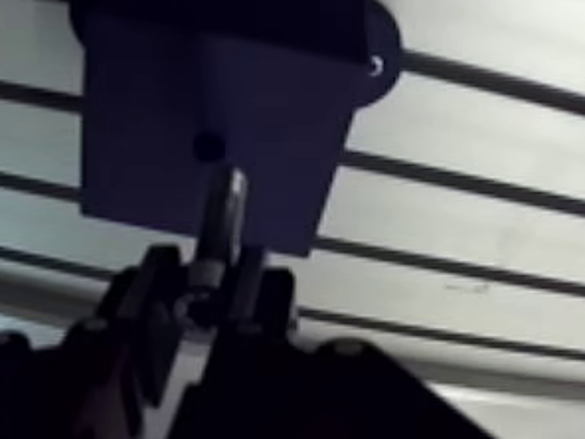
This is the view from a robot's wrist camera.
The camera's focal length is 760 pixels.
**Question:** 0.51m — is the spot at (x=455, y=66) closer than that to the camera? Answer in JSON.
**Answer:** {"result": true}

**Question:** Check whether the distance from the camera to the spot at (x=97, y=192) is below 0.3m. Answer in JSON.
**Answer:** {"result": true}

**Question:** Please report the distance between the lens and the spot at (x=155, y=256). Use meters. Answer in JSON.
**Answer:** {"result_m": 0.167}

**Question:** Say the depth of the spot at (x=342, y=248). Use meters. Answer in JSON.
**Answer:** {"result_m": 0.341}

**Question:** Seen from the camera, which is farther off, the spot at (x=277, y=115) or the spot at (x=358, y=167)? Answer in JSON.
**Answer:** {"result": "spot at (x=358, y=167)"}

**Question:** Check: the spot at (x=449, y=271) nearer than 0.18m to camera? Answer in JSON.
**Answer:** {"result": false}

